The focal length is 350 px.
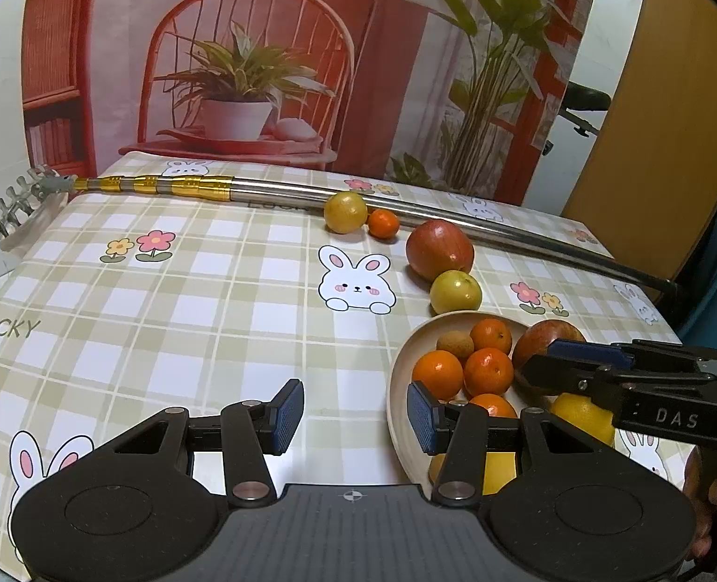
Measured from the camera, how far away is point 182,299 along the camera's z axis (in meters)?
0.266

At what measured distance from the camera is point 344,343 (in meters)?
0.270

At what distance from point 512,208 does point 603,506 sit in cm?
63.7

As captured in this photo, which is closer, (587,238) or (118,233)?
(118,233)

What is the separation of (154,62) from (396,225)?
0.564 m

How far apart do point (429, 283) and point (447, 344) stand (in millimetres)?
105

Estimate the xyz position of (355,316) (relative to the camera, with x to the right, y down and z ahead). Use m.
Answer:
(-0.002, 0.021, 0.296)

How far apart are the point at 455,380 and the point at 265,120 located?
2.016 ft

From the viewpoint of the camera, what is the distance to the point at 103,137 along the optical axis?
1.754ft

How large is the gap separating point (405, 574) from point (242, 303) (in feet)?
0.860

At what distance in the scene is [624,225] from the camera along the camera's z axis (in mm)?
586

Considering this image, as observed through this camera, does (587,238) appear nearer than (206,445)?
No

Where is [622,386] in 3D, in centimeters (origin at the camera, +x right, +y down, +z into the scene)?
(12.0, 4.2, 12.1)

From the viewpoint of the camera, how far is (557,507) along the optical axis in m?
0.048

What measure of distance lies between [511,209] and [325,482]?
0.573 metres

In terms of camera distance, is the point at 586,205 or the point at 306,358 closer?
the point at 306,358

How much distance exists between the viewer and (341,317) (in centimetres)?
29.1

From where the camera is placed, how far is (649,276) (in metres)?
0.502

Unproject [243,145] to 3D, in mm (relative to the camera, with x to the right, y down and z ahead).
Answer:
(-231, -298, 641)

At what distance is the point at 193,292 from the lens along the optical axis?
274 mm

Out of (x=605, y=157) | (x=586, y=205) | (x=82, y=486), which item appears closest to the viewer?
(x=82, y=486)

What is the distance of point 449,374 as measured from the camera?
223 mm

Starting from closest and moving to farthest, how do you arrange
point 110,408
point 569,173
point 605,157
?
1. point 110,408
2. point 605,157
3. point 569,173
